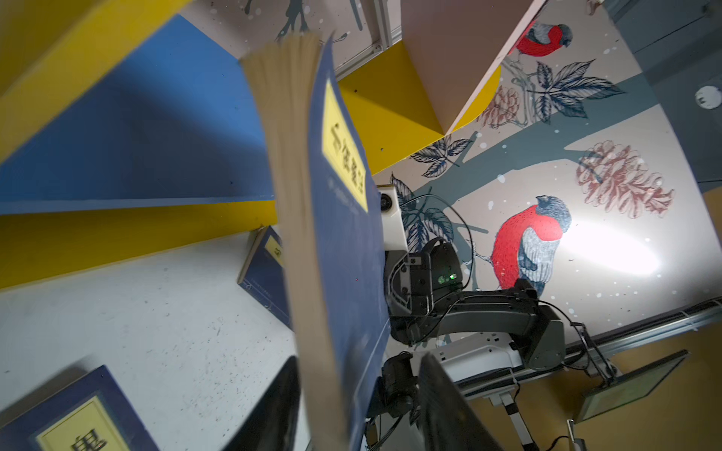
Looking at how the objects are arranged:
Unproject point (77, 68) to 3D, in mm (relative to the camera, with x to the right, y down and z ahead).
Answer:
(-74, -37, 67)

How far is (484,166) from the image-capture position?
74.4cm

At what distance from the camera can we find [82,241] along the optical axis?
0.741ft

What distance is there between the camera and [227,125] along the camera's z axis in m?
0.27

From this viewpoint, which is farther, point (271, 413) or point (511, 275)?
point (511, 275)

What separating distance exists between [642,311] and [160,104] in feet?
3.62

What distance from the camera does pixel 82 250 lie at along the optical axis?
0.22 metres

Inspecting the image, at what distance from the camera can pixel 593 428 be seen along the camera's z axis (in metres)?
0.79

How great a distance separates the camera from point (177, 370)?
0.26 metres

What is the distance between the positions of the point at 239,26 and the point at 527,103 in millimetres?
754

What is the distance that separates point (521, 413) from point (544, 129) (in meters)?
0.78

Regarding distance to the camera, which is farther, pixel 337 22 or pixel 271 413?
pixel 337 22

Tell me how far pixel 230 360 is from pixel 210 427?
0.07 metres

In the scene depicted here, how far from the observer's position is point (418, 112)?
0.52 metres

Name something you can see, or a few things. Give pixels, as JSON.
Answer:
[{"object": "cover", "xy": [348, 250]}]

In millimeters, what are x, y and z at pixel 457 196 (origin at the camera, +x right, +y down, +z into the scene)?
(295, -66, 767)

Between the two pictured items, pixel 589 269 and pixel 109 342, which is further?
pixel 589 269

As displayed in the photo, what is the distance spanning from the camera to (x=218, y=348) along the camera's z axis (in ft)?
1.03
